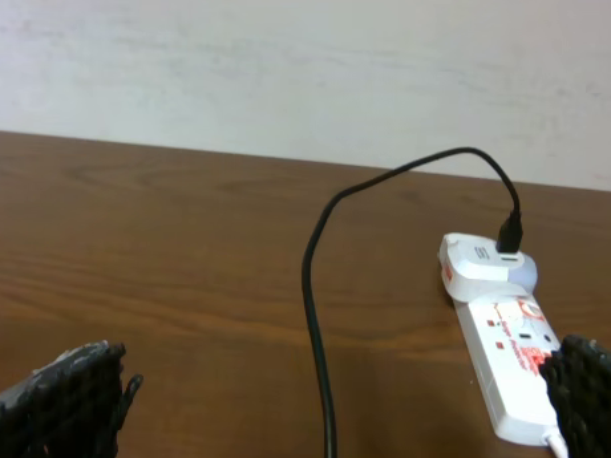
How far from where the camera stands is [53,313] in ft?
1.125

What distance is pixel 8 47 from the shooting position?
22.75 inches

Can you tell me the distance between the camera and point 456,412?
0.926ft

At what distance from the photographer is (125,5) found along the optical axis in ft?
1.767

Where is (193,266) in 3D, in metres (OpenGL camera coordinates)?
(-0.102, -0.034, -0.402)

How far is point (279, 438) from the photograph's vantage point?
0.262 m

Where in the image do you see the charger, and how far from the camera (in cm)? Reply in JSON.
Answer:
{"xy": [314, 317], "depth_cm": 35.2}

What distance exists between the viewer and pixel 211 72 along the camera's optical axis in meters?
0.576

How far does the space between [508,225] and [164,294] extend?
287 mm

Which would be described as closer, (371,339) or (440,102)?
(371,339)

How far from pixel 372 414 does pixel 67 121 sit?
58.4 centimetres

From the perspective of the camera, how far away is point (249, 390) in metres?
0.291

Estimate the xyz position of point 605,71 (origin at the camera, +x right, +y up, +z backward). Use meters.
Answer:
(0.383, 0.202, -0.525)

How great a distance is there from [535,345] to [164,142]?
538 millimetres

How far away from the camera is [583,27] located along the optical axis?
503 mm

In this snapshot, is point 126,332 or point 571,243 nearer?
point 126,332

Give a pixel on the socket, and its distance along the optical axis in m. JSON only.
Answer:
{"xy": [510, 372], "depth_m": 0.283}

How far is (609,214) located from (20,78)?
80.6 centimetres

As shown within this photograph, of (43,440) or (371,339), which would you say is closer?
(43,440)
